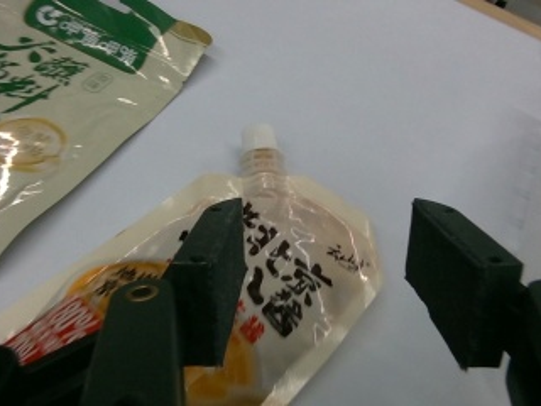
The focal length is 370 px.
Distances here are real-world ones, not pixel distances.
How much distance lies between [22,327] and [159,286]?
96mm

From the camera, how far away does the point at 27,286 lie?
5.56 inches

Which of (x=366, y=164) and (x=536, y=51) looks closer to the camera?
(x=366, y=164)

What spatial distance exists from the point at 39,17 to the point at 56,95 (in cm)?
6.8

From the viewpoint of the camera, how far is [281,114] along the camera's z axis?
213 millimetres

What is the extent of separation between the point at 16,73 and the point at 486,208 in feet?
0.828

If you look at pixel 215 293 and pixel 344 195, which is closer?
pixel 215 293

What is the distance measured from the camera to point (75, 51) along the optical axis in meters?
0.209

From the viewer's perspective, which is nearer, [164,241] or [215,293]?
[215,293]

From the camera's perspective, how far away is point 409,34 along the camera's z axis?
28.7 cm

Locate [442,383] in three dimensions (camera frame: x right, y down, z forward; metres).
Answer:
(0.069, 0.072, 0.142)

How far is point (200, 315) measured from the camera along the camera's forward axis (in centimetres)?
7.2

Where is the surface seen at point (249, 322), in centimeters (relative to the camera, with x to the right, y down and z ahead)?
(-0.8, 4.4, 13.7)

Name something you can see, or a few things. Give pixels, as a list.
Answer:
- small clear spouted pouch (276, 220)

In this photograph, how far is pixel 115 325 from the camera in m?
0.060

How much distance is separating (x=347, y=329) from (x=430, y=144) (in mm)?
130

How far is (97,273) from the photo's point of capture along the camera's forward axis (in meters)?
0.143

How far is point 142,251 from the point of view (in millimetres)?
155
